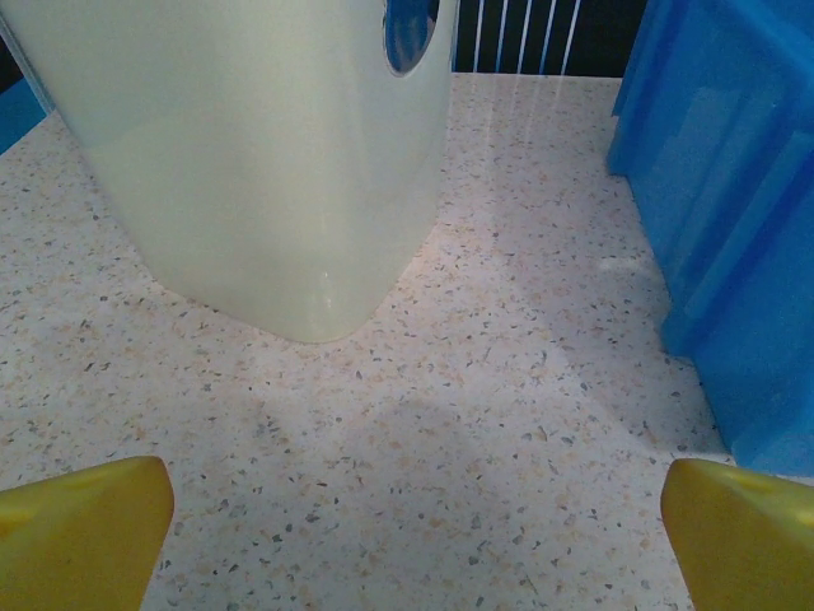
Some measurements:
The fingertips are 7.5 centimetres off the counter.
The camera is 16.6 centimetres above the counter.
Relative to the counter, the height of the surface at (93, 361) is 0.0 centimetres.
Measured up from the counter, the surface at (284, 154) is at 9.1 centimetres.
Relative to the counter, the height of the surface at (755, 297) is 5.6 centimetres.
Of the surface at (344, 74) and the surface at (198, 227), the surface at (344, 74) is higher.
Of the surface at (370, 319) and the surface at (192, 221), the surface at (370, 319) is lower.
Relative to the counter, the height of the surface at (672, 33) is 8.7 centimetres.
